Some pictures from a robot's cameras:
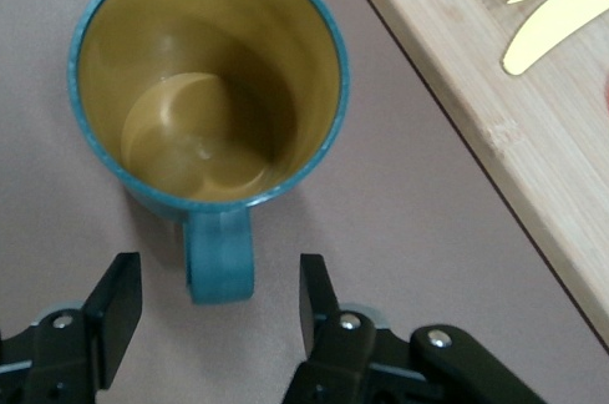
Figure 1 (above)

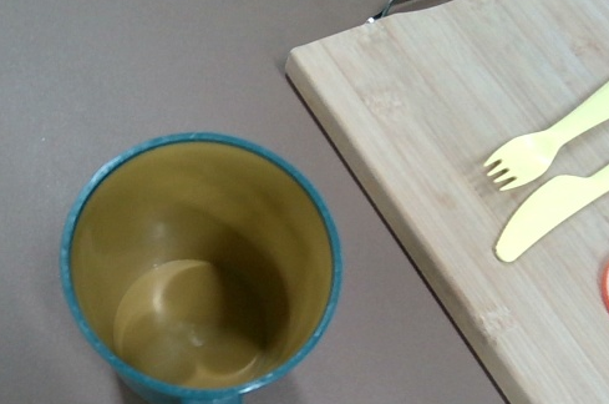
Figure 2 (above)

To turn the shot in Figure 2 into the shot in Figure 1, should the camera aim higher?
no

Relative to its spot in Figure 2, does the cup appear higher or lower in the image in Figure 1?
higher

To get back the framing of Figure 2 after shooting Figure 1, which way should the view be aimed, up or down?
up

